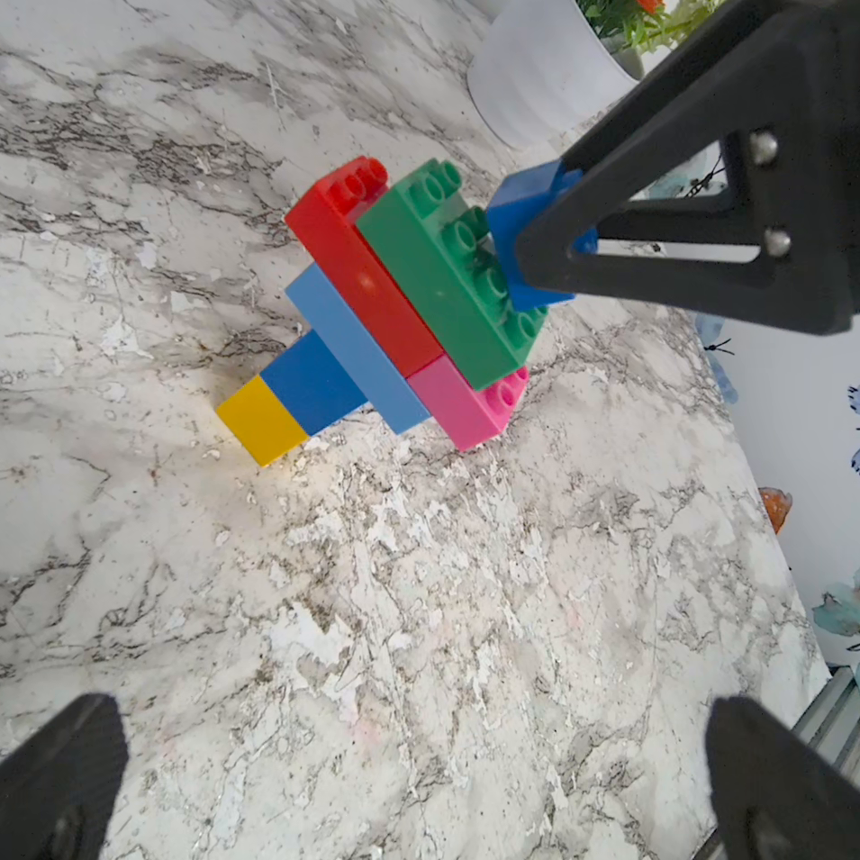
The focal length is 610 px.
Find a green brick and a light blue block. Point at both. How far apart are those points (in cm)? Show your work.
Green brick: pixel (421, 228), depth ≈ 16.5 cm
Light blue block: pixel (331, 318), depth ≈ 18.9 cm
Gap across the image ≈ 3.4 cm
Depth gap = 18.9 - 16.5 = 2.4 cm
Straight-line distance = sqrt(gap across the image^2 + depth gap^2) = sqrt(3.4^2 + 2.4^2) = 4.2 cm
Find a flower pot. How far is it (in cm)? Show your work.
Pixel: (541, 78)
Edges: (470, 92), (586, 21)
Size in pixels = sqrt((586 - 470)^2 + (92 - 21)^2) = 136 px
True size ≈ 10.6 cm
Distance from the camera = focal length * true size / size in pixels = 610 * 10.6 / 136 = 47.5 cm
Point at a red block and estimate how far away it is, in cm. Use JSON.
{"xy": [331, 205], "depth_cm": 16.9}
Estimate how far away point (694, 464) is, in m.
0.579
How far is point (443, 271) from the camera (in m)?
0.168
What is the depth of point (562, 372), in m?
0.470
